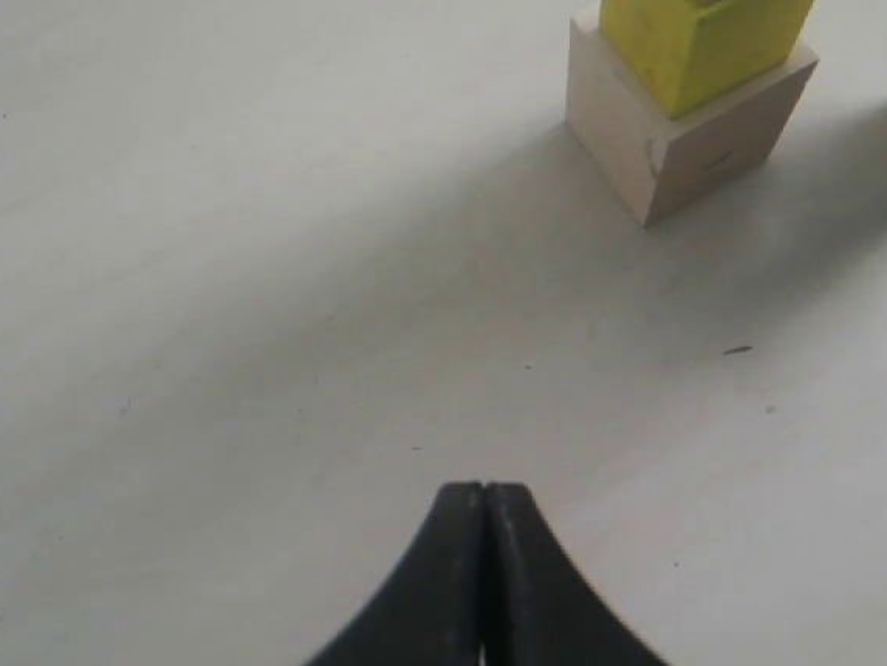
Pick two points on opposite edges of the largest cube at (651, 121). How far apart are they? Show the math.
Physical size ≈ 10.7 cm
Edge pixels: (566, 107), (774, 143)
Size in the image = √((774 - 566)² + (143 - 107)²) = 211 px
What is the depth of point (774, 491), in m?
0.350
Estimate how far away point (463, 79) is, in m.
0.439
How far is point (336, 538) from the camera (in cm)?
35.7
